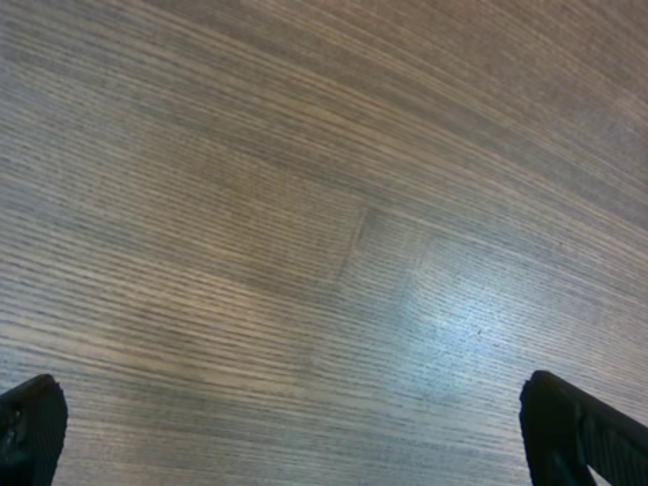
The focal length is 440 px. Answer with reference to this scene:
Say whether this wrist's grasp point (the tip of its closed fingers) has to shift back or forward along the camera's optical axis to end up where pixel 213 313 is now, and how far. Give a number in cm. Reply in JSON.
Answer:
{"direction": "forward", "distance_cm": 8.6}

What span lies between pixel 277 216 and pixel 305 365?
0.226 feet

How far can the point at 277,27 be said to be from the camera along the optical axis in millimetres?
177

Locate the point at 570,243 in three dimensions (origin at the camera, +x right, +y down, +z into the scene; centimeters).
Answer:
(13.7, 0.0, 25.3)

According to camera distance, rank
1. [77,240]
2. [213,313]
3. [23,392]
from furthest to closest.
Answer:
[213,313] → [77,240] → [23,392]

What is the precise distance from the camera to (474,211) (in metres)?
0.225

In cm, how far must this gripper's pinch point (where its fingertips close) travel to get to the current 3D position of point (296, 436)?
12.0

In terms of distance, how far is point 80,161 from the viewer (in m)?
0.155

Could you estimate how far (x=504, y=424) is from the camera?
0.820 ft

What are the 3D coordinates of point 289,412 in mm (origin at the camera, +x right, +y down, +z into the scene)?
(-16, 77, 199)

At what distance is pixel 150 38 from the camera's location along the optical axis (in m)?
0.160

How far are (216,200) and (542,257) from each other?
17.8 centimetres

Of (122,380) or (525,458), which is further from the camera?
(122,380)

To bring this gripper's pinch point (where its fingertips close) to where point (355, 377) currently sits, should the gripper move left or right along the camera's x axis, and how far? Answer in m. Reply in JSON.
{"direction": "right", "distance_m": 0.022}

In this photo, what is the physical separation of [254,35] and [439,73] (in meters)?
0.089

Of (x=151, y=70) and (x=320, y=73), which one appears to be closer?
(x=151, y=70)

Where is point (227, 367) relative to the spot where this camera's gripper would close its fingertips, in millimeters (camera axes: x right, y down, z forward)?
(-34, 19, 90)

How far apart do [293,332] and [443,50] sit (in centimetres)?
14.8

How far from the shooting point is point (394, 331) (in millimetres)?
215

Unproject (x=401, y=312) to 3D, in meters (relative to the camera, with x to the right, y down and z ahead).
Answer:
(0.037, 0.034, 0.215)

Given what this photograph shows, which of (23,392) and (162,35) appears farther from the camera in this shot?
(162,35)

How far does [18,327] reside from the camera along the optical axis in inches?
6.02

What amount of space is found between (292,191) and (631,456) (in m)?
0.145

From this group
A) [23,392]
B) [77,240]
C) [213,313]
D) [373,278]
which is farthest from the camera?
[373,278]

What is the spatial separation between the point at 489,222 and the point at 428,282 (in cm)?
4.6

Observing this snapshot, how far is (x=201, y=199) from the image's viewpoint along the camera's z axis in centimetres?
17.3

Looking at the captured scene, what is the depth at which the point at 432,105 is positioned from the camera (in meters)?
0.209
